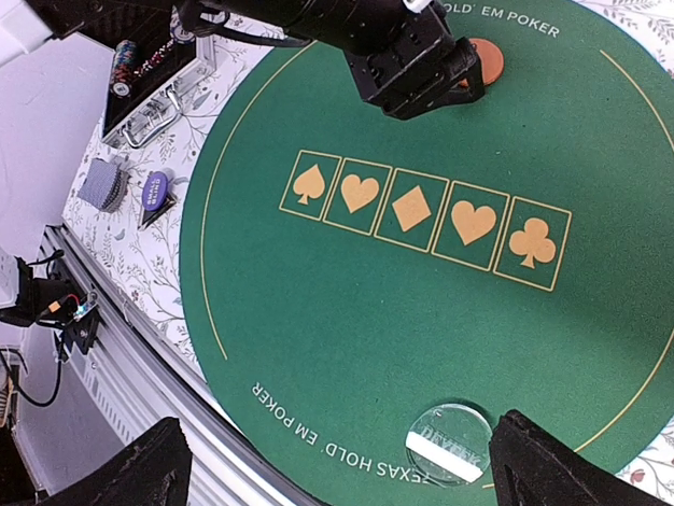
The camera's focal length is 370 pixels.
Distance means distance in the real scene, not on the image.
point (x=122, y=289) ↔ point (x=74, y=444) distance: 30 centimetres
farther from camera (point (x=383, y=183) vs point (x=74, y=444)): Point (x=74, y=444)
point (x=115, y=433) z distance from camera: 38 centimetres
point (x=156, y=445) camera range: 8 centimetres
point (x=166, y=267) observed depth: 37 centimetres
